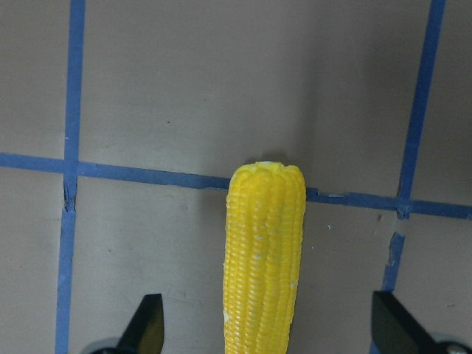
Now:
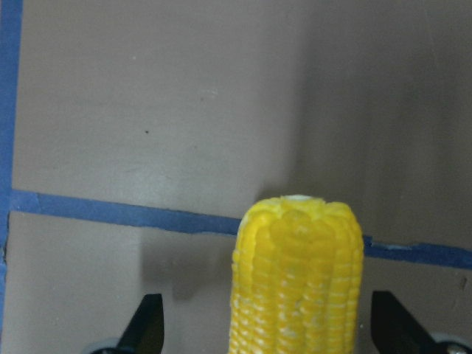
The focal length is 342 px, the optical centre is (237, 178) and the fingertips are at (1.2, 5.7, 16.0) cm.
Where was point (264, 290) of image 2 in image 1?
[245, 215]
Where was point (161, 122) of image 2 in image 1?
[178, 116]
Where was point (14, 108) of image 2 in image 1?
[79, 108]
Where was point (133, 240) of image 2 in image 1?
[161, 194]
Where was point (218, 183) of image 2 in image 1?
[216, 155]
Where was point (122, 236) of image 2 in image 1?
[153, 191]
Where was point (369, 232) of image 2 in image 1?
[316, 186]
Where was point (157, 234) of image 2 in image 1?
[176, 189]
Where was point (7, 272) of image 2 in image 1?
[75, 216]
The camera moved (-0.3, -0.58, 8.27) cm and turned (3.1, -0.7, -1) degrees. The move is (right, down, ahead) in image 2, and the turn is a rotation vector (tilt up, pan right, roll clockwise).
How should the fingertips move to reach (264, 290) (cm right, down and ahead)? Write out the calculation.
In image 1: (245, 215)
Lens distortion: small
Corrected for the turn = (245, 215) rotated by (-3.1, 0.7, 1) degrees = (248, 234)
Parallax in y = 234 - 290 = -56 px
Pixels from centre = 234 - 178 = 56 px
Depth = (focal length × move down - pixels from centre × move ahead) / parallax = (342 × (-0.58) - 56 × 8.27) / (-56) = (-198.36 - 463.12) / (-56) = -661.48 / (-56) = 11.8 cm
Right of the camera = (x - centre x) × depth / focal length = (264 - 237) × 11.8 / 342 = 0.9 cm
Down from the camera = (y - centre y) × depth / focal length = (290 - 178) × 11.8 / 342 = 3.9 cm
From the fingertips = (right, down, depth) - fingertips = (0.9, 3.9, 11.8) - (1.2, 5.7, 16.0) = (-0.3, -1.8, -4.2) cm
If I closed now, would that point be between the fingertips? no
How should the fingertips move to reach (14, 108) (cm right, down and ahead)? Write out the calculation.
In image 1: (79, 108)
Lens distortion: small
Corrected for the turn = (79, 108) rotated by (-3.1, 0.7, 1) degrees = (87, 125)
Parallax in x = 87 - 14 = 73 px
Pixels from centre = 87 - 237 = -150 px
Depth = (focal length × move right - pixels from centre × move ahead) / parallax = (342 × (-0.3) - (-150) × 8.27) / 73 = (-102.6 - (-1240.5)) / 73 = 1137.9 / 73 = 15.6 cm
Right of the camera = (x - centre x) × depth / focal length = (14 - 237) × 15.6 / 342 = -10.2 cm
Down from the camera = (y - centre y) × depth / focal length = (108 - 178) × 15.6 / 342 = -3.2 cm
From the fingertips = (right, down, depth) - fingertips = (-10.2, -3.2, 15.6) - (1.2, 5.7, 16.0) = (-11.4, -8.9, -0.4) cm
If I closed now, would that point be between the fingertips? no
